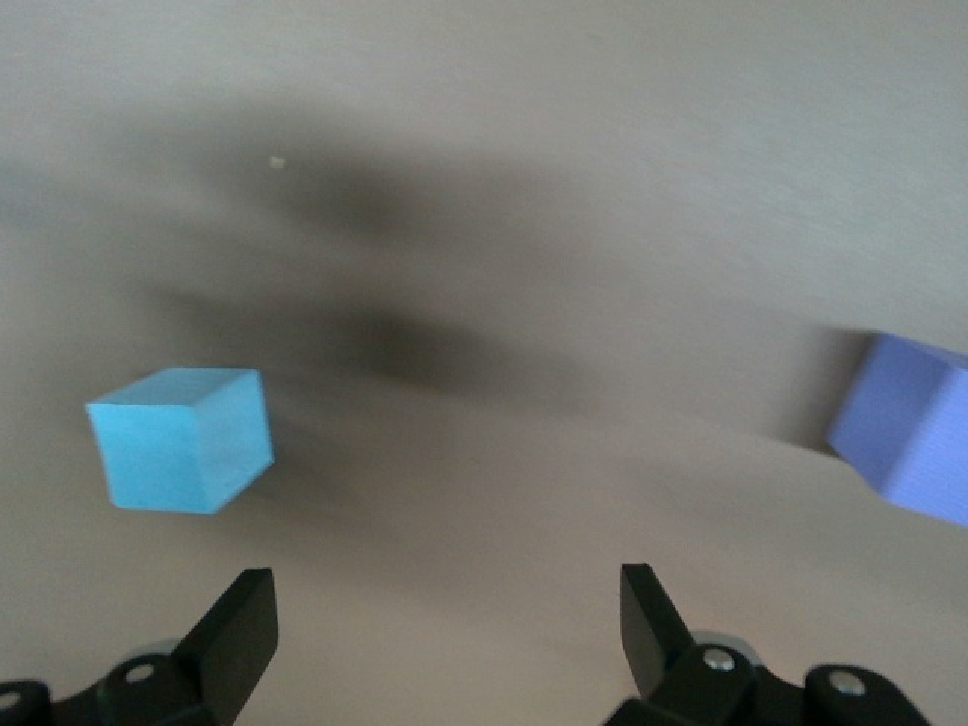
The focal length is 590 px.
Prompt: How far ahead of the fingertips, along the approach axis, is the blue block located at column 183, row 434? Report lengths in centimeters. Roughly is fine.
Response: The along-axis distance from the fingertips to the blue block located at column 183, row 434 works out to 11 cm.

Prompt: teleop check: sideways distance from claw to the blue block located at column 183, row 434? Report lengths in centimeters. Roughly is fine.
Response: The side-to-side move that centers the gripper on the blue block located at column 183, row 434 is 13 cm to the left.

